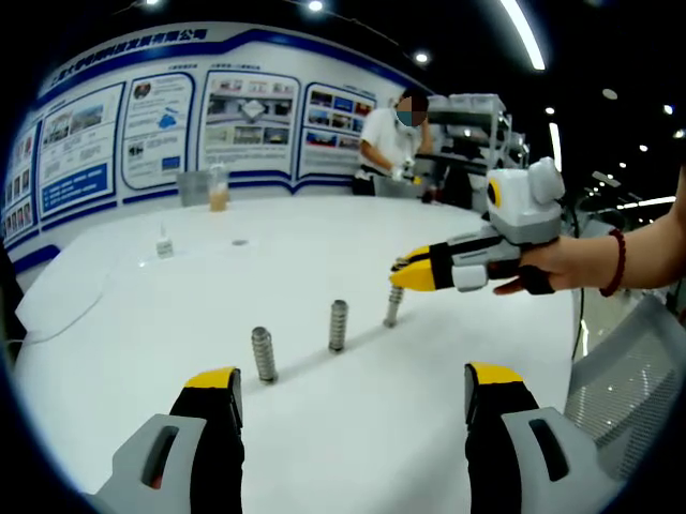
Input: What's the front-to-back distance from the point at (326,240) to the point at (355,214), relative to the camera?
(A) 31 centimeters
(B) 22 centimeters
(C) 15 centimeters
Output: A
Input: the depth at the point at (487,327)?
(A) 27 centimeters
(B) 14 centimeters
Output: A
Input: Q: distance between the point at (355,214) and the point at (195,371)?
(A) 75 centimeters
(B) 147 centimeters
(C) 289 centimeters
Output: A
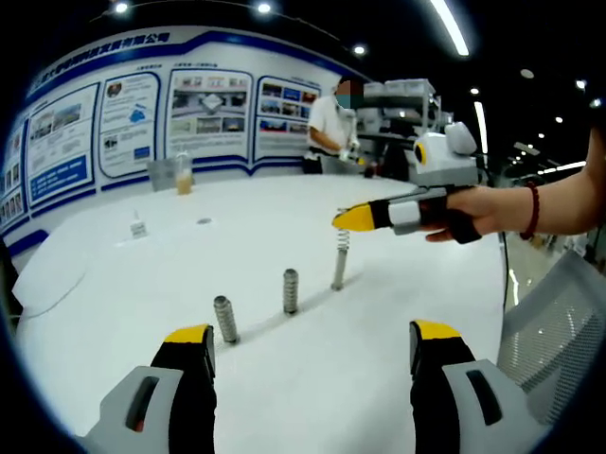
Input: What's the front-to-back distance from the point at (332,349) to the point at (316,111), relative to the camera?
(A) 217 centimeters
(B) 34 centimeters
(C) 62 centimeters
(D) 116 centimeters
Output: D
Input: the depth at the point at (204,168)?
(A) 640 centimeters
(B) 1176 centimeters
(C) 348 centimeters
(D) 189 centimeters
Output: D
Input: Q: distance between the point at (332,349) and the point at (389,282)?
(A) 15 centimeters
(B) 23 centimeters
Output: A
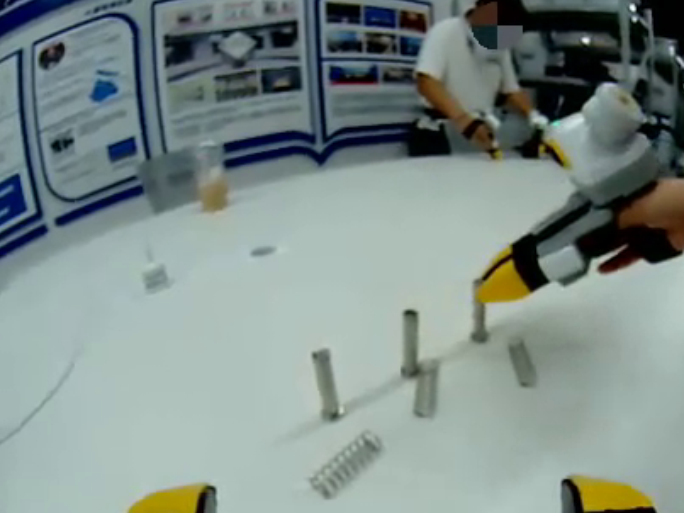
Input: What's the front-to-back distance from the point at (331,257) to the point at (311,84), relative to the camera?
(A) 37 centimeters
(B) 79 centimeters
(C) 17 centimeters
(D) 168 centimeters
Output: D
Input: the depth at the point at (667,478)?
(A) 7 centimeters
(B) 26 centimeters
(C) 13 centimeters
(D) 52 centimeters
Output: C
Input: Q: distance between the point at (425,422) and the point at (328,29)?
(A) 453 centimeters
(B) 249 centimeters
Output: B
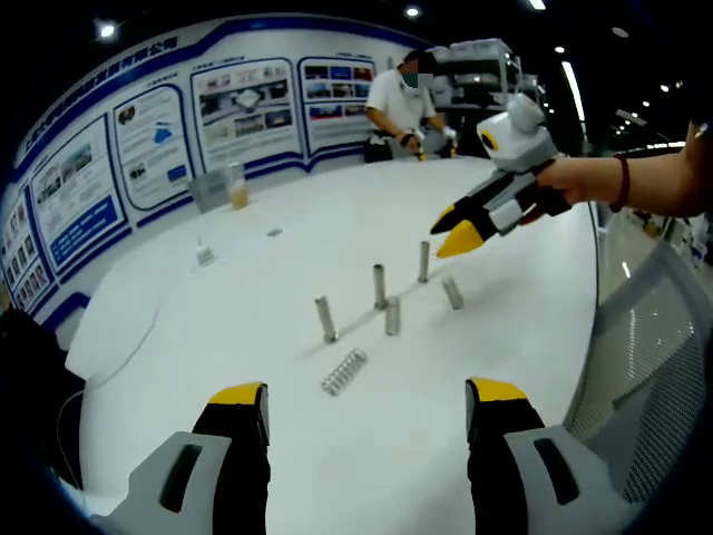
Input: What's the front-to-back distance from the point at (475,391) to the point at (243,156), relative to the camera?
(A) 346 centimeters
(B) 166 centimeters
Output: B
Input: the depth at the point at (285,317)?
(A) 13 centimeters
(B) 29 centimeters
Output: B
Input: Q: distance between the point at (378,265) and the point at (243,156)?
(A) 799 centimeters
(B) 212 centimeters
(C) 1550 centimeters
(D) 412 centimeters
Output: B
